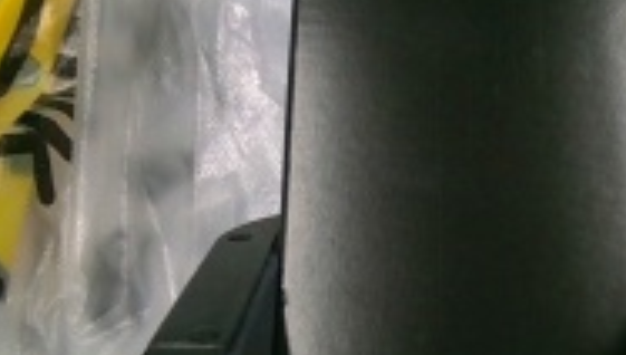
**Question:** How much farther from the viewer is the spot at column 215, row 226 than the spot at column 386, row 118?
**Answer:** My estimate is 117 mm.

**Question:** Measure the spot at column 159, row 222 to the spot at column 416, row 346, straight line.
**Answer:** roughly 140 mm

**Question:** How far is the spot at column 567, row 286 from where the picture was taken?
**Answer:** Estimated at 86 mm.

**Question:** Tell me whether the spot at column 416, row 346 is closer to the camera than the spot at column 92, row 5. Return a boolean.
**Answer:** True

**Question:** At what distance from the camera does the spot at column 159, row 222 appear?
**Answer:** Approximately 214 mm.

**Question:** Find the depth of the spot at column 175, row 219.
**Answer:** Estimated at 215 mm.

